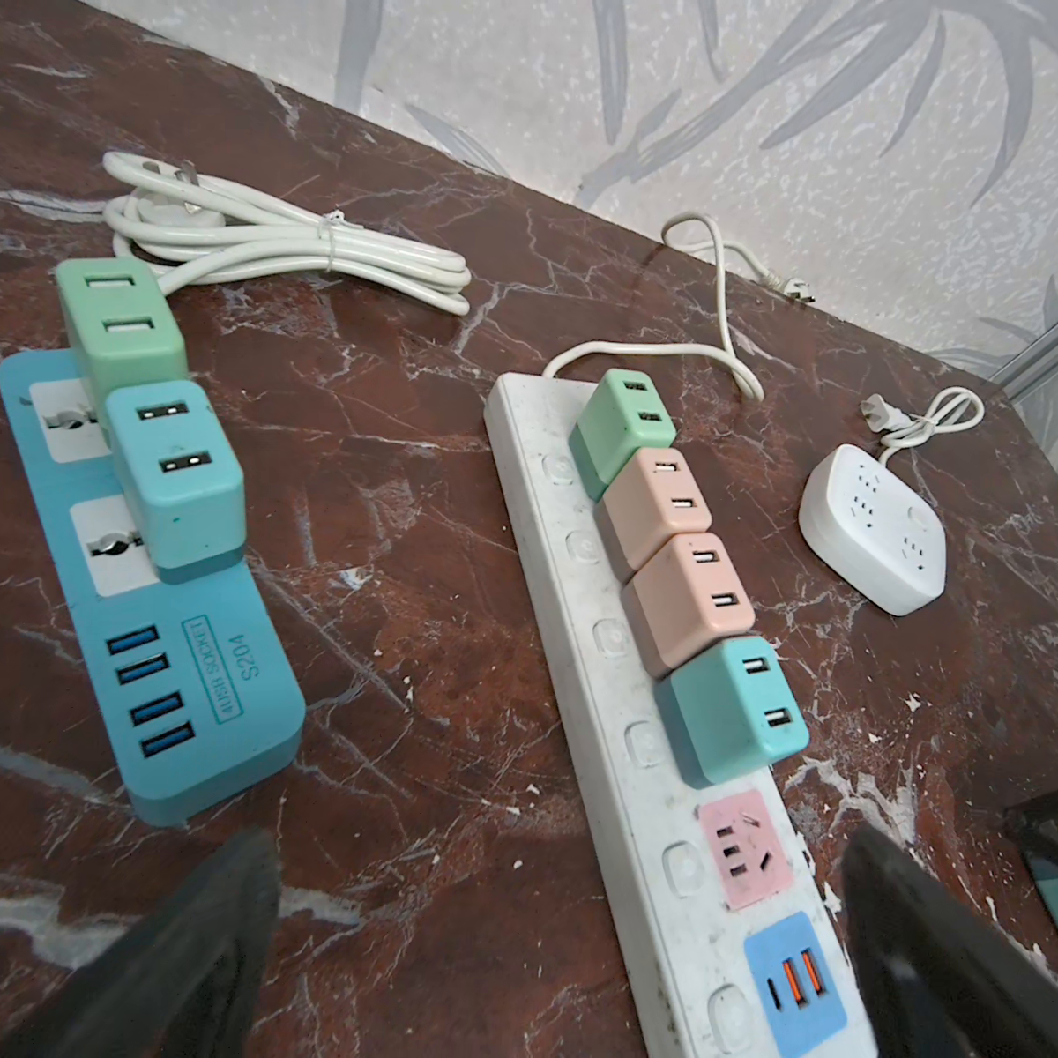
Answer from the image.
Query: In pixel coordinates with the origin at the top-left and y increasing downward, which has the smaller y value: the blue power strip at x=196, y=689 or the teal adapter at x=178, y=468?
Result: The teal adapter.
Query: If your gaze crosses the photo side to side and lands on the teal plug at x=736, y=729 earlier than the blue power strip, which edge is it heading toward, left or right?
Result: Left.
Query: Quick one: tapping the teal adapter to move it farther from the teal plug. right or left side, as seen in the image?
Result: Right.
